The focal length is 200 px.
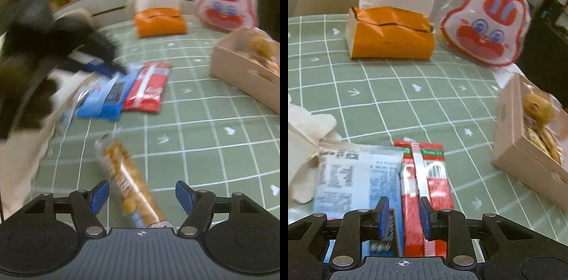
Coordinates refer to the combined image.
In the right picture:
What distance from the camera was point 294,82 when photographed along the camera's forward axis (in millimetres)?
236

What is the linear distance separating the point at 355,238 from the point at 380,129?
0.191 metres

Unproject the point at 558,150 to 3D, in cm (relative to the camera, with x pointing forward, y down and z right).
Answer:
(34.0, 1.7, 25.7)

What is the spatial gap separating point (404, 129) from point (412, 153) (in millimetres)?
42

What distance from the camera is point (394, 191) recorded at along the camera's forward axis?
7.67 inches

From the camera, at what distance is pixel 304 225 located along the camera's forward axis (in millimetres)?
73

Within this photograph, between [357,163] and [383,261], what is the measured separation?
0.486 ft

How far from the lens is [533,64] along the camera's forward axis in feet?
6.060

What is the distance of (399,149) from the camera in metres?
0.228

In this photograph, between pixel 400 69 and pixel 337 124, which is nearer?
pixel 337 124

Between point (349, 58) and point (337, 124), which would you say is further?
point (349, 58)

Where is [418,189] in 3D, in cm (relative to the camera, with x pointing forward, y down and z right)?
(21.1, 5.2, -0.9)

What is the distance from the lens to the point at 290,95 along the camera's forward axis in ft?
0.729

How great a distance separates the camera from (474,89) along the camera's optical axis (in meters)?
0.383

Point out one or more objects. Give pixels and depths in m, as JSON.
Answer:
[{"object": "shallow pink cardboard box", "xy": [536, 168], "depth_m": 0.262}, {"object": "rounded rabbit-face bag", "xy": [484, 30], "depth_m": 0.392}, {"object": "glossy red foil packet", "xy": [424, 174], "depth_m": 0.225}, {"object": "boxy orange tissue pack", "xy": [391, 37], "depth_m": 0.301}]

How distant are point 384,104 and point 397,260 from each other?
238mm

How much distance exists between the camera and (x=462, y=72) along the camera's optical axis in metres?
0.398

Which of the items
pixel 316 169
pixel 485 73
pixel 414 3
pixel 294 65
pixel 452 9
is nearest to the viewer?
pixel 316 169
